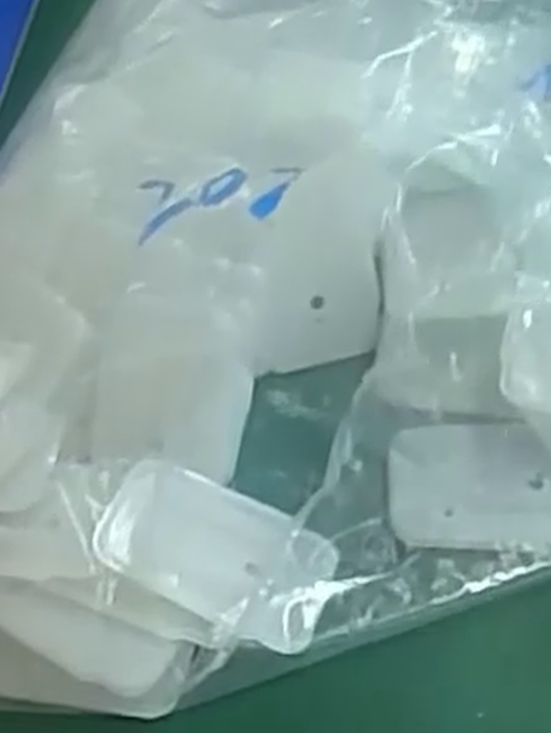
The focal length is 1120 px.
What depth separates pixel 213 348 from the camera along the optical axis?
14.32 inches

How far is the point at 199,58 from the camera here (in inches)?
15.22

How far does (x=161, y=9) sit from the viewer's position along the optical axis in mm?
404

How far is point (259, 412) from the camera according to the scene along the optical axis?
0.381 metres

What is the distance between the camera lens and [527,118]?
1.182 feet

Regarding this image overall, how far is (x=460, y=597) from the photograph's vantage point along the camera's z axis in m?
0.336

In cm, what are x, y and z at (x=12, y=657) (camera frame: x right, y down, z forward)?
(-7.6, 8.3, 33.2)

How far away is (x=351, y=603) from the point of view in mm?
335

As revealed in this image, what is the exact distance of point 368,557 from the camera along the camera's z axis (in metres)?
0.345

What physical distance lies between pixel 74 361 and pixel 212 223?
0.062m

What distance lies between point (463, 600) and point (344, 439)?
0.060m

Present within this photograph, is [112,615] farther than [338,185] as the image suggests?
No

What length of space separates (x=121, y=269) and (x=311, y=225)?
6.5 centimetres

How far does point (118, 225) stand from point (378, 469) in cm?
11.6

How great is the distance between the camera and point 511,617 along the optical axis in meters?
0.333

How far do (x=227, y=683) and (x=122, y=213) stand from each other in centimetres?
14.9

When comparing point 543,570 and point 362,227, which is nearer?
point 543,570

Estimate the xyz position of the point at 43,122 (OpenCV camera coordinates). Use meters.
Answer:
(-0.081, -0.085, 0.390)

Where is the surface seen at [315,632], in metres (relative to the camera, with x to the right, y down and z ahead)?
(0.012, 0.077, 0.330)

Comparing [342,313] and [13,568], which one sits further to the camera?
[342,313]

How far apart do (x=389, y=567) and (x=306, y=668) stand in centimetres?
3.9
